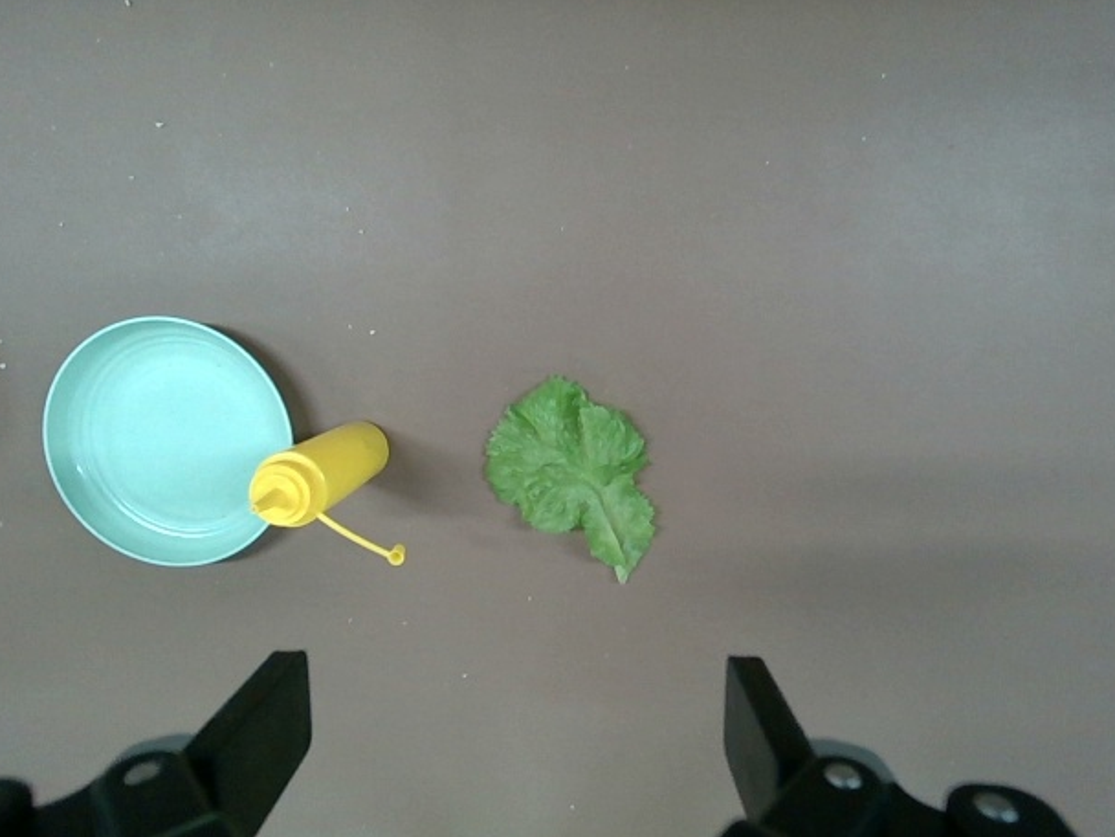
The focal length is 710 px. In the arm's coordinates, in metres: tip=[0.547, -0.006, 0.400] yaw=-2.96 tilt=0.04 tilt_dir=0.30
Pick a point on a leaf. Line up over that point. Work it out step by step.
Leaf: at (563, 456)
Going straight down, the gripper lands at: (572, 430)
Gap right in the picture ≈ -0.007 m
Gap up in the picture ≈ -0.019 m
Picture right, in the arm's axes = (cos(yaw), sin(yaw)) = (cos(-2.96), sin(-2.96)) = (-0.984, -0.181)
Picture up, in the arm's axes = (-sin(yaw), cos(yaw)) = (0.181, -0.984)
Move = gap right × picture right + gap up × picture up = -0.007 × (-0.984, -0.181) + (-0.019) × (0.181, -0.984) = (0.003, 0.020) m
Goal = tip + move = (0.547, -0.006) + (0.003, 0.020) = (0.550, 0.014) m
Distance to move = √(0.003² + 0.020²) = 0.02022 m
Lined up before the move (within 0.02 m)? 0.02022 ≥ 0.02, so no
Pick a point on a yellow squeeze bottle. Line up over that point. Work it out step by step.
Yellow squeeze bottle: at (303, 479)
Going straight down, the gripper lands at: (572, 430)
Gap right in the picture ≈ -0.154 m
Gap up in the picture ≈ -0.008 m
Picture right, in the arm's axes = (cos(yaw), sin(yaw)) = (cos(-2.96), sin(-2.96)) = (-0.984, -0.181)
Picture up, in the arm's axes = (-sin(yaw), cos(yaw)) = (0.181, -0.984)
Move = gap right × picture right + gap up × picture up = -0.154 × (-0.984, -0.181) + (-0.008) × (0.181, -0.984) = (0.150, 0.036) m
Goal = tip + move = (0.547, -0.006) + (0.150, 0.036) = (0.697, 0.030) m
Distance to move = √(0.150² + 0.036²) = 0.154 m
Lined up before the move (within 0.02 m)? 0.154 ≥ 0.02, so no
